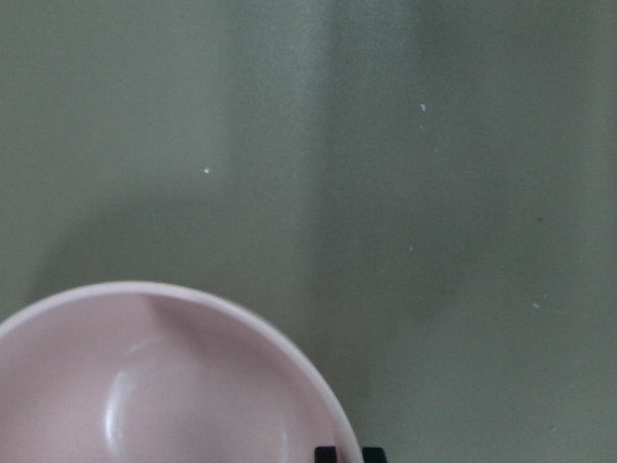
**Question:** Tell me the distance between the camera and the point at (137, 269). Round it. Answer in a sentence.
**Answer:** The point at (137, 269) sits 18 centimetres from the camera.

**Question:** What's the camera depth reading for the point at (591, 13)? Round it. Answer in a sentence.
**Answer:** The point at (591, 13) lies at roughly 18 centimetres from the camera.

**Question:** Please tell me the depth of the point at (526, 435) as seen from the camera. Round it. Answer in a sentence.
**Answer:** The point at (526, 435) appears at a camera distance of 18 centimetres.

**Question:** What's the camera depth reading for the point at (369, 394)? Round it. Answer in a sentence.
**Answer:** The distance from the camera to the point at (369, 394) is 18 centimetres.

